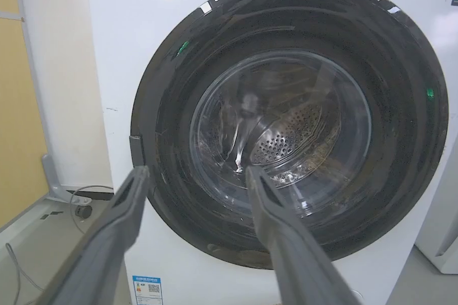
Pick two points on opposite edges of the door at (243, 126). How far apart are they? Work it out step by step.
Actual size ≈ 47.8 cm
Edge pixels: (130, 126), (446, 126)
Size in pixels = 446 - 130 = 316 px
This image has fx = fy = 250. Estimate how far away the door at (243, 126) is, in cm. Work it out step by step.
Depth = focal length * actual size / size in pixels = 250 * 47.8 / 316 = 37.8 cm
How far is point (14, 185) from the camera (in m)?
0.902
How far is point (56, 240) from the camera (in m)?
0.910
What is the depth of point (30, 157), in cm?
96.5
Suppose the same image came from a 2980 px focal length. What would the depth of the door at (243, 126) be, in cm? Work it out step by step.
Depth = focal length * actual size / size in pixels = 2980 * 47.8 / 316 = 450.8 cm
